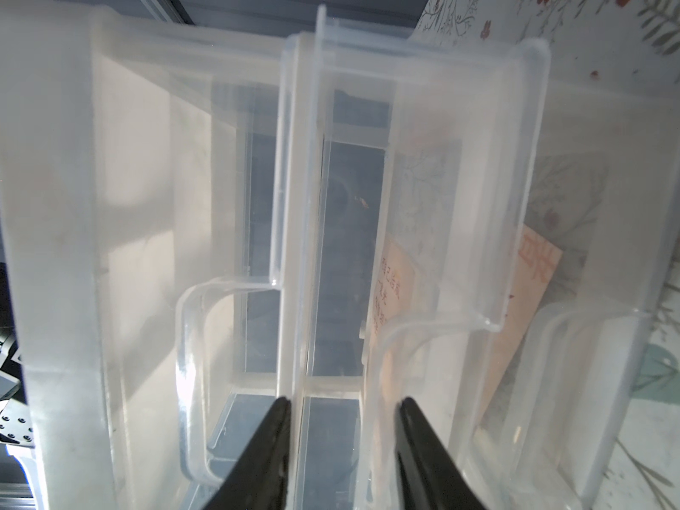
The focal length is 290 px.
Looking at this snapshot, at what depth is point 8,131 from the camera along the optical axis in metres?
0.09

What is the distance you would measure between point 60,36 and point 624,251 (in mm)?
208

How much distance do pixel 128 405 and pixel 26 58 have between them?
11.7 cm

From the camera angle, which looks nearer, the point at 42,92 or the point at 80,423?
the point at 42,92

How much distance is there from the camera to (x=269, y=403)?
23.6 cm

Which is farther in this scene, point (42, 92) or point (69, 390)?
point (69, 390)

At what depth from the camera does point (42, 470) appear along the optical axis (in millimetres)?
111

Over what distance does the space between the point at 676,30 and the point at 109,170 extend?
0.681 ft

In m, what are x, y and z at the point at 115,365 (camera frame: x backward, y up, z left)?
(-0.112, -0.039, 0.085)

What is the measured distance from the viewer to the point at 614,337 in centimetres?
11.7

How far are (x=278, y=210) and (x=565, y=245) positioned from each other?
144mm

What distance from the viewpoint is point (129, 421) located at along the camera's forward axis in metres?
0.12

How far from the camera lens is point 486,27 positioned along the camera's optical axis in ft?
0.76

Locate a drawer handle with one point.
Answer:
(420, 324)

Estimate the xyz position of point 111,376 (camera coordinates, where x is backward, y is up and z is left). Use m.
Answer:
(-0.109, -0.042, 0.085)

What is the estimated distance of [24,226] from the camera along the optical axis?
0.09 m

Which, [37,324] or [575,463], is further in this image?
[575,463]

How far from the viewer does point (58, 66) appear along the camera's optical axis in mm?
84
